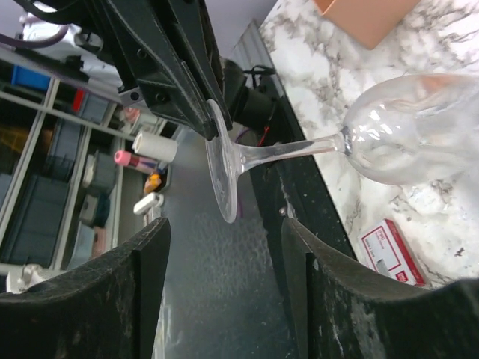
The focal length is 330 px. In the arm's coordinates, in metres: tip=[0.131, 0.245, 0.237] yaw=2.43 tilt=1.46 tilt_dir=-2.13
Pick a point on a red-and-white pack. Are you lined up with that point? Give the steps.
Red-and-white pack: at (390, 261)
Spot straight below the gripper: (459, 281)
Offset right in the picture ≈ -0.048 m
Offset up in the picture ≈ 0.026 m
Picture right, in the arm's axes = (cos(yaw), sin(yaw)) = (cos(2.43), sin(2.43)) = (-0.757, 0.653)
Picture up, in the arm's axes = (-sin(yaw), cos(yaw)) = (-0.653, -0.757)
Move = offset right · picture right + offset up · picture up = -0.048 · (-0.757, 0.653) + 0.026 · (-0.653, -0.757) = (0.019, -0.051) m
Goal = tip + move = (0.131, 0.245) + (0.019, -0.051) = (0.150, 0.194) m
Distance to move = √(0.019² + (-0.051)²) = 0.054 m
Lined up (within 0.02 m)? 0.054 ≥ 0.02, so no
